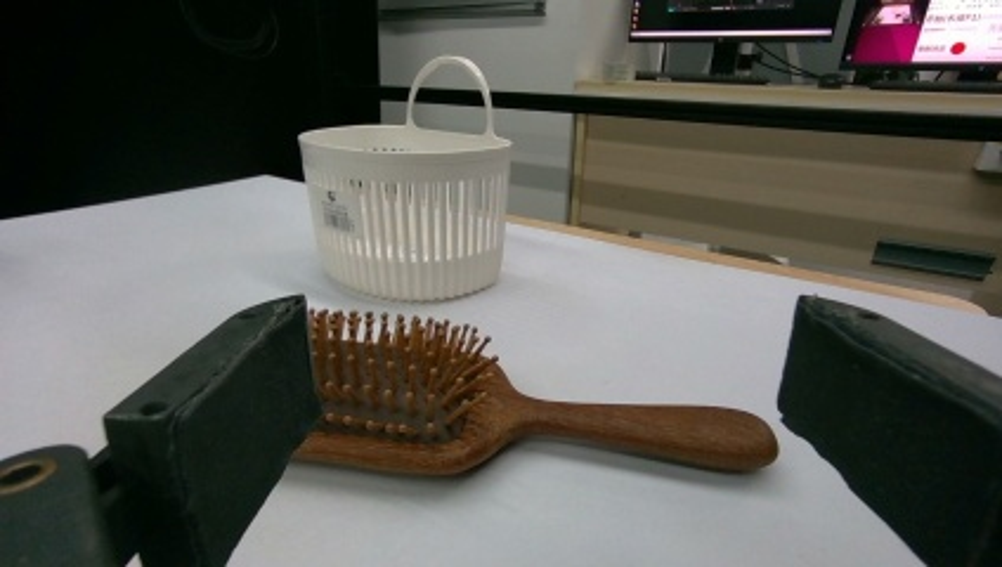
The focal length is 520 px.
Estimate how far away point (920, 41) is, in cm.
131.5
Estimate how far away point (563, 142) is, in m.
1.55
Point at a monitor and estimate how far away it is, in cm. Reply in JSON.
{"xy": [908, 34], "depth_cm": 132.5}
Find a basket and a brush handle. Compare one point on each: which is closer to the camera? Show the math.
Basket: pixel (407, 183), depth: about 31.3 cm
Brush handle: pixel (700, 435), depth: about 20.4 cm
Compare the depths: 20.4 < 31.3
Closer to the camera: brush handle
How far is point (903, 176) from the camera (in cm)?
116.3
